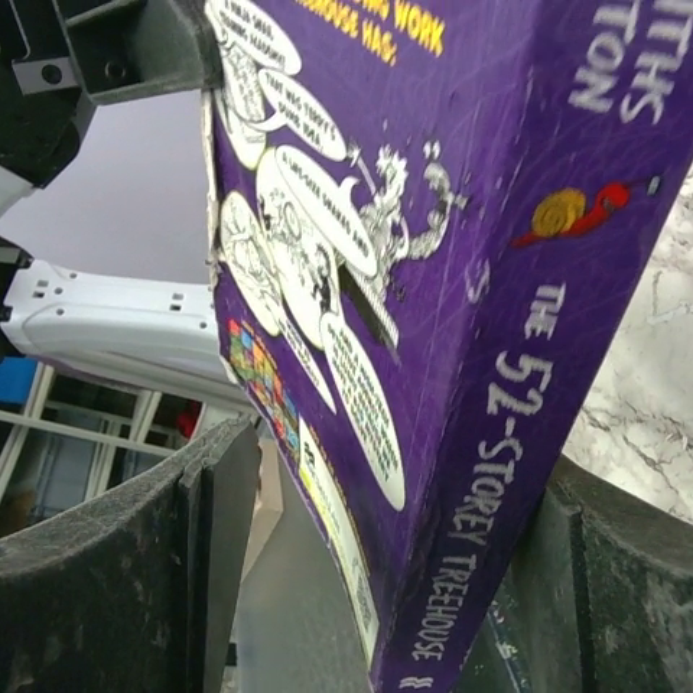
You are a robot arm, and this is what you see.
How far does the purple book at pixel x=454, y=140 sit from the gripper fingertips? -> 8.5 cm
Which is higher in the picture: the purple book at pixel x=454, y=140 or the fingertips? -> the purple book at pixel x=454, y=140
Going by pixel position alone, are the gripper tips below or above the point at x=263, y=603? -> above
